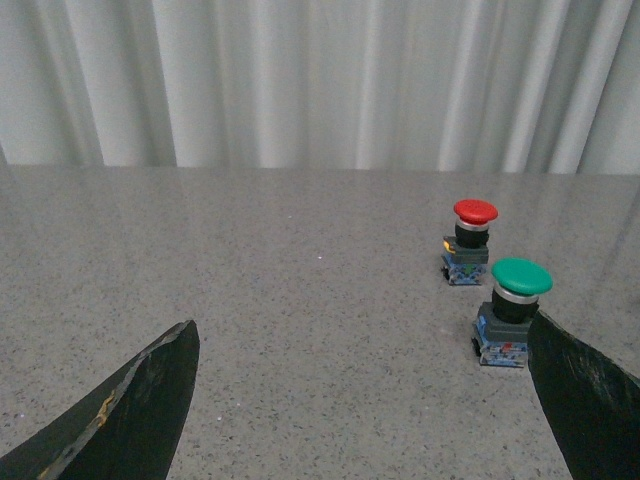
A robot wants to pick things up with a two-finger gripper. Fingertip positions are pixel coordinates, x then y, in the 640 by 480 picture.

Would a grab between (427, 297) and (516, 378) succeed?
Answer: No

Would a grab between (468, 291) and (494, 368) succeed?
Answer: No

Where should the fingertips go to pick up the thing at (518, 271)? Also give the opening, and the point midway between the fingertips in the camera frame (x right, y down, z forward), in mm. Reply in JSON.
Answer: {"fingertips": [[473, 306], [551, 308]], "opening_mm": 54, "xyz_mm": [134, 43, 277]}

